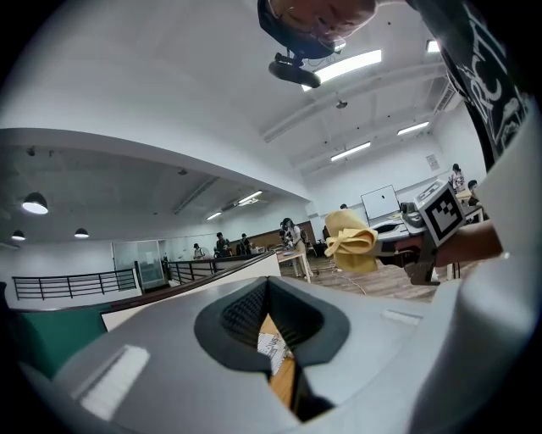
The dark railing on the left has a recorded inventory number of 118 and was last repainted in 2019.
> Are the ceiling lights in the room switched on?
Yes, they are.
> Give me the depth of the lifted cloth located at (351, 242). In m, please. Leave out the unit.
0.17
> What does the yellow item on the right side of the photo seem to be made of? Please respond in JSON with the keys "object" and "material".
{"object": "yellow item", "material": "fabric"}
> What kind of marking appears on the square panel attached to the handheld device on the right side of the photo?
The panel bears a black-and-white pattern of blocky squares, resembling a fiducial marker.
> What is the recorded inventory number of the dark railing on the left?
Inventory number 118
